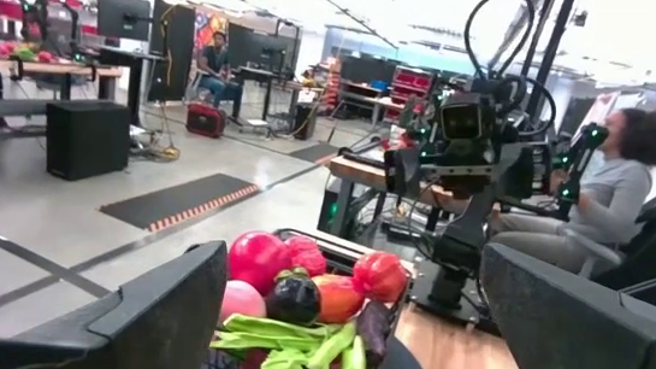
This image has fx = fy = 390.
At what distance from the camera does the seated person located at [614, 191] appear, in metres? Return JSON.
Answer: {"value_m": 1.592}
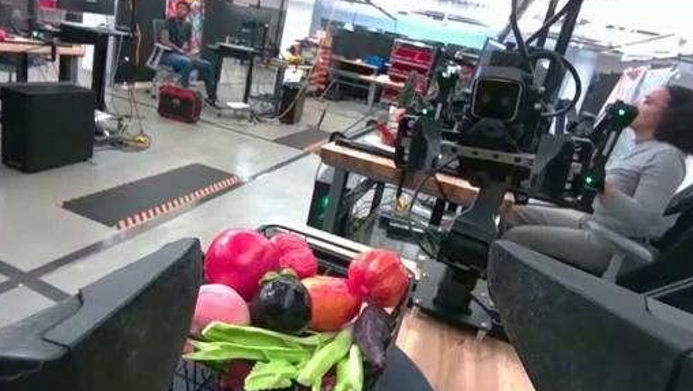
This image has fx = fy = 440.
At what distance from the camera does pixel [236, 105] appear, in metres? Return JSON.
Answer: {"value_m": 5.632}
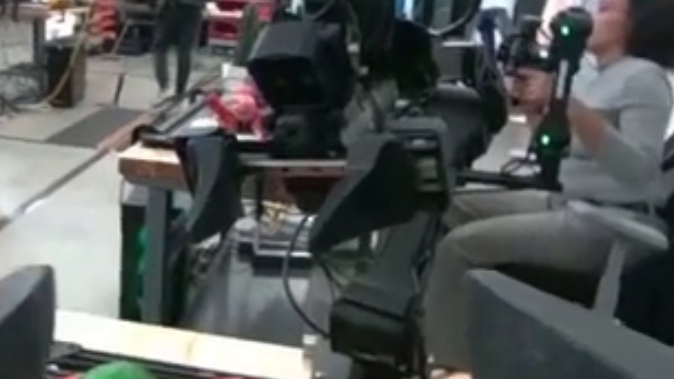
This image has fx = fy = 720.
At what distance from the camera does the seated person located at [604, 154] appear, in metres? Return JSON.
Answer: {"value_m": 1.806}
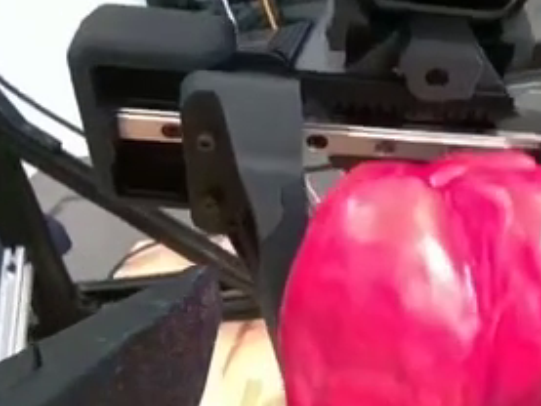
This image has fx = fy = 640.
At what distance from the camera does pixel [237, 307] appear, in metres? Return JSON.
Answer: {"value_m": 0.642}
